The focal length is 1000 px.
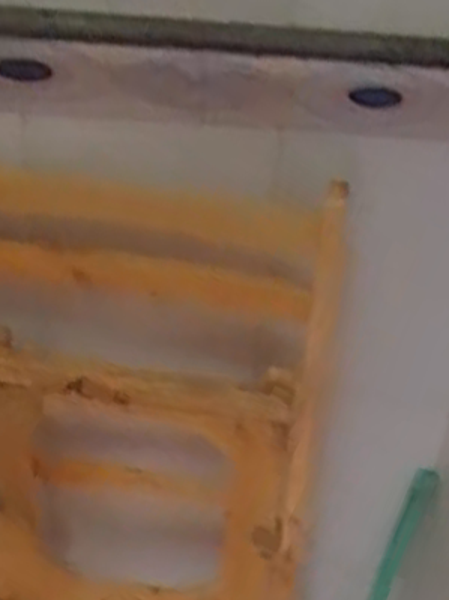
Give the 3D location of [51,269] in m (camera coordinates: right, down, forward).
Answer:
(-0.175, -0.029, 1.035)

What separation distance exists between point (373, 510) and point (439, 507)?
0.403 feet

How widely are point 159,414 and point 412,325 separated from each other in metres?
0.340

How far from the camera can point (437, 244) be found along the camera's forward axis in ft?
3.622

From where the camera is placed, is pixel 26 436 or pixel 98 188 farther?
pixel 26 436

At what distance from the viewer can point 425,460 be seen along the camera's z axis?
1274 millimetres

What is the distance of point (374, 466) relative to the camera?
1.303m

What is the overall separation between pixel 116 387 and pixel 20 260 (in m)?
0.160

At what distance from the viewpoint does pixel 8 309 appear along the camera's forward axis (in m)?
1.049

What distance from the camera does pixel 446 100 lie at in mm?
958

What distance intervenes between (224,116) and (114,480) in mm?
436

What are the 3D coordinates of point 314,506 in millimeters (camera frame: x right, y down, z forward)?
(125, 284, 1359)

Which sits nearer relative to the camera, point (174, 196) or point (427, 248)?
point (174, 196)

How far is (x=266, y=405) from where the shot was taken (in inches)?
39.85

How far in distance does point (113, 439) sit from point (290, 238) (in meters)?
0.305

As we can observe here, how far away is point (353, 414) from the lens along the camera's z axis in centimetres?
128.9

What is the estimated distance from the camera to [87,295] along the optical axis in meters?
1.041

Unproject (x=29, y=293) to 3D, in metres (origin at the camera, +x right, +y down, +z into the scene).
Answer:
(-0.200, -0.005, 1.044)

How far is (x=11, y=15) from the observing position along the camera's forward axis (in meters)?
0.874

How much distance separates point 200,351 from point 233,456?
11.5cm

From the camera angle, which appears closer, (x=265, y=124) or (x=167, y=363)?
(x=265, y=124)
